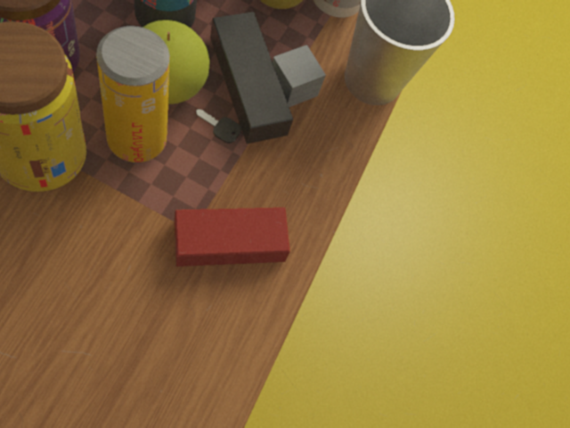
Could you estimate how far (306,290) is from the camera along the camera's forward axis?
0.625 metres

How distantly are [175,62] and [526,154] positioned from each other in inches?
55.32

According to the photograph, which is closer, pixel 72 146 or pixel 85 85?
pixel 72 146

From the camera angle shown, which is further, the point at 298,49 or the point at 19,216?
the point at 298,49

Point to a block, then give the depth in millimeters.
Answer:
(231,236), 602 millimeters

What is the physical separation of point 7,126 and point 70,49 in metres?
0.148

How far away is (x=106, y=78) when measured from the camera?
1.738 feet

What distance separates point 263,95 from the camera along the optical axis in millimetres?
657

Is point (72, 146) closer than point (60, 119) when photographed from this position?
No

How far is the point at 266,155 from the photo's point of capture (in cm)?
67.1

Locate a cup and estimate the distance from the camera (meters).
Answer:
[390,60], 0.628 meters

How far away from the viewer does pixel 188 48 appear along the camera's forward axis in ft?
2.046

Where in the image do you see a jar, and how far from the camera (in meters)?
(23,104), 0.495 meters

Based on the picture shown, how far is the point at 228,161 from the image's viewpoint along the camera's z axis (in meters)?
0.661

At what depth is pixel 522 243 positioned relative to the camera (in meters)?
1.713

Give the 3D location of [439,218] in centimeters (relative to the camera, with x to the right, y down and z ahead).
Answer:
(37.6, 1.2, 170.1)

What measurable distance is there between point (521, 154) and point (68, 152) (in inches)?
57.98

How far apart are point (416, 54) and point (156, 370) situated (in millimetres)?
348

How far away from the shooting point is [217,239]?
0.599m

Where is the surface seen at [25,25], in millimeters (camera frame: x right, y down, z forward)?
(-187, -136, 518)
